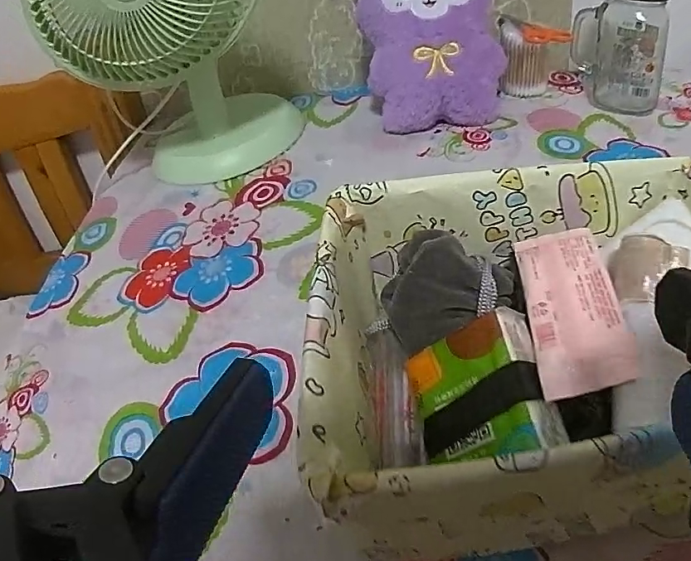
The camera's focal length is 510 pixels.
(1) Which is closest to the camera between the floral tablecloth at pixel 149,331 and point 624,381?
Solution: point 624,381
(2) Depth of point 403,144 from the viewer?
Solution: 46.7 cm
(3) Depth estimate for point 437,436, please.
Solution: 19.6 cm
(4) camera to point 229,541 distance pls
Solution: 22.5 cm
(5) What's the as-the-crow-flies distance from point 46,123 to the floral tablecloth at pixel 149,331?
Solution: 44.4 cm
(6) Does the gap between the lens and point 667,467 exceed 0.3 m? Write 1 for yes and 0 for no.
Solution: 0
